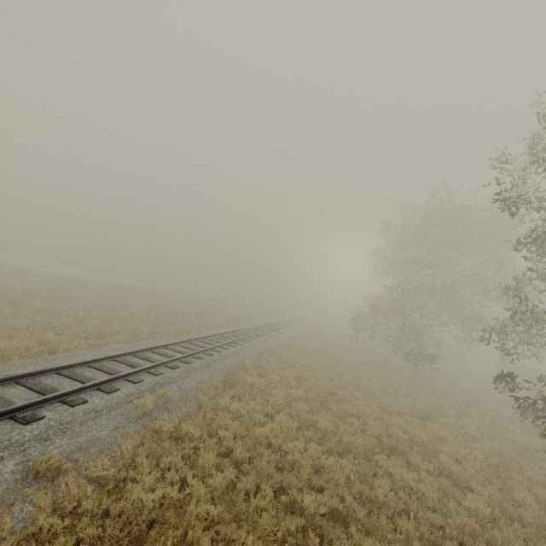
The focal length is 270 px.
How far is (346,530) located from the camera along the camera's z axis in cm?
587

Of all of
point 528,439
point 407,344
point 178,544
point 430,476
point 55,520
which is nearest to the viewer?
point 55,520

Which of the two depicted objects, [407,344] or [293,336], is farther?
[293,336]

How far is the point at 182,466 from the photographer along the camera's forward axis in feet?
20.2

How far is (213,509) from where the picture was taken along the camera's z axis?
16.6ft

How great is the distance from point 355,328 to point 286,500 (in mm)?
23969

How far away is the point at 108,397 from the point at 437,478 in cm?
1043

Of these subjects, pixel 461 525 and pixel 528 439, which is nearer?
pixel 461 525

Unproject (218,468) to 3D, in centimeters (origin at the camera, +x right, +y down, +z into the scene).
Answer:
(-130, 470, 655)

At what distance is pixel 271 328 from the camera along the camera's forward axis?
93.6 feet

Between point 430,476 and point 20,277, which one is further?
point 20,277

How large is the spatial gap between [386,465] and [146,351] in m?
10.2

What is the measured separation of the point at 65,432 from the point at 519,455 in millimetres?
16377

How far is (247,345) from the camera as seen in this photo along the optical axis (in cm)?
1905

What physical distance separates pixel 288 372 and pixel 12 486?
12311 mm

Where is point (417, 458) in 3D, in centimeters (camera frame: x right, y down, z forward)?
(466, 597, 879)

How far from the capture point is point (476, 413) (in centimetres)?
1483

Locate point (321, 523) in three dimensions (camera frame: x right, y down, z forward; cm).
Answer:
(92, 480, 524)

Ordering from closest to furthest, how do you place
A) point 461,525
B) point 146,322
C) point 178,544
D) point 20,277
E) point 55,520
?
point 55,520
point 178,544
point 461,525
point 146,322
point 20,277

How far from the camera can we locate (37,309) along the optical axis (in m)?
16.8

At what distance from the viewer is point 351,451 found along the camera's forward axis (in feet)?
28.2

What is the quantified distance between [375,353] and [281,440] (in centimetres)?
2651
